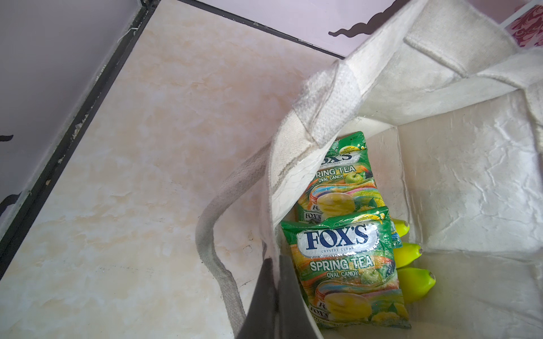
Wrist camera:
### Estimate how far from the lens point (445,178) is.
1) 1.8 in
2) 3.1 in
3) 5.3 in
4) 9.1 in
4

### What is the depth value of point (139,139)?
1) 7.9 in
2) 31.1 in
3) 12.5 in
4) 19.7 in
3

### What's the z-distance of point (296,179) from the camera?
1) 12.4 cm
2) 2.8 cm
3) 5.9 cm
1

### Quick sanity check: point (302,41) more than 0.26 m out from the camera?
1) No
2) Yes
2

